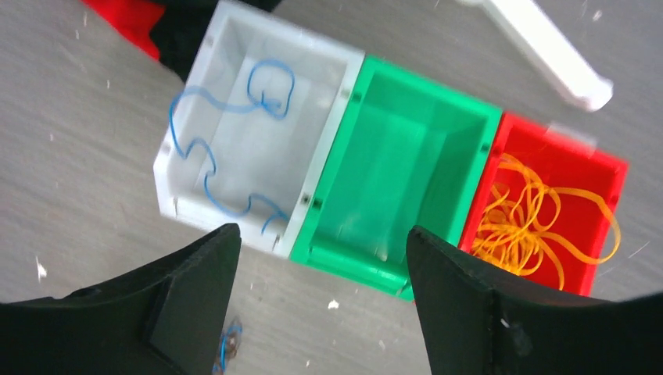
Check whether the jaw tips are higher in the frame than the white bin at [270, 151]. no
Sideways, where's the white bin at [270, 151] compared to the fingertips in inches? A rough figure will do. left 2 inches
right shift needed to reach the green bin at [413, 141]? yes
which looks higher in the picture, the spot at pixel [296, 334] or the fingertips the fingertips
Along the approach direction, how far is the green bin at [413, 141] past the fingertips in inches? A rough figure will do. 7 inches
